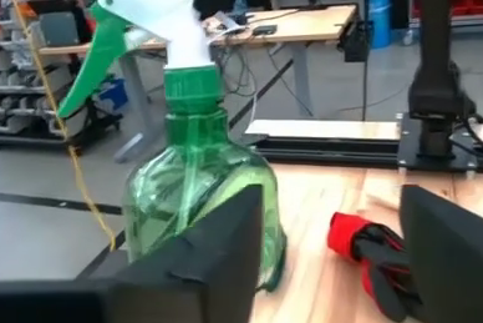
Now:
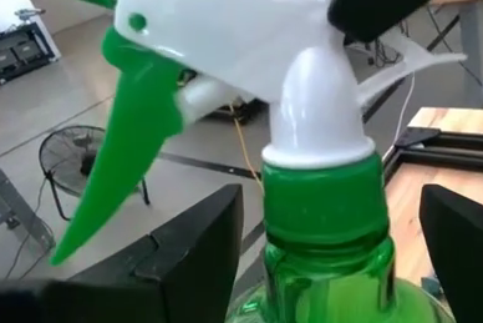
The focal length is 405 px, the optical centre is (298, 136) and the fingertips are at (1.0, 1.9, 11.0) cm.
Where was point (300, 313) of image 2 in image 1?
[184, 132]
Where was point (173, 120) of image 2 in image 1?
[122, 47]
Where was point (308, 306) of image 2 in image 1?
[187, 128]
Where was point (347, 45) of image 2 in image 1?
[202, 20]
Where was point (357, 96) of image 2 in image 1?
[206, 42]
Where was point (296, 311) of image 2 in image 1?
[182, 131]
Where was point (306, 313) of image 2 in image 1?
[186, 131]
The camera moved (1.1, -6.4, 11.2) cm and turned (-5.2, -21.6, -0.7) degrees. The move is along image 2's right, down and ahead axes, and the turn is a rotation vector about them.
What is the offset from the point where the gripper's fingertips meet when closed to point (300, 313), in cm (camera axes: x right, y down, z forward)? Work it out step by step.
In image 1: (184, 132)
Lens distortion: small
With the camera's turn undone = (184, 132) rotated by (5.2, 21.6, 0.7) degrees = (340, 95)
Parallax in y = 95 − 313 = -218 px
Pixels from centre = 95 − 136 = -41 px
Depth = (focal length × move down − pixels from centre × move ahead) / parallax = (405 × (-6.4) − (-41) × 11.2) / (-218) = (-2592 − (-459.2)) / (-218) = -2132.8 / (-218) = 9.8 cm
Right of the camera = (x − centre x) × depth / focal length = (300 − 298) × 9.8 / 405 = 0.0 cm
Down from the camera = (y − centre y) × depth / focal length = (313 − 136) × 9.8 / 405 = 4.3 cm
From the fingertips = (right, down, depth) − fingertips = (0.0, 4.3, 9.8) − (1.0, 1.9, 11.0) = (-1.0, 2.4, -1.2) cm
Between the fingers? no
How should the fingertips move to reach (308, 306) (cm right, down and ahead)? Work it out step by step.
In image 1: (187, 128)
Lens distortion: small
With the camera's turn undone = (187, 128) rotated by (5.2, 21.6, 0.7) degrees = (343, 91)
Parallax in y = 91 − 306 = -215 px
Pixels from centre = 91 − 136 = -45 px
Depth = (focal length × move down − pixels from centre × move ahead) / parallax = (405 × (-6.4) − (-45) × 11.2) / (-215) = (-2592 − (-504)) / (-215) = -2088 / (-215) = 9.7 cm
Right of the camera = (x − centre x) × depth / focal length = (308 − 298) × 9.7 / 405 = 0.2 cm
Down from the camera = (y − centre y) × depth / focal length = (306 − 136) × 9.7 / 405 = 4.1 cm
From the fingertips = (right, down, depth) − fingertips = (0.2, 4.1, 9.7) − (1.0, 1.9, 11.0) = (-0.8, 2.2, -1.3) cm
Between the fingers? maybe
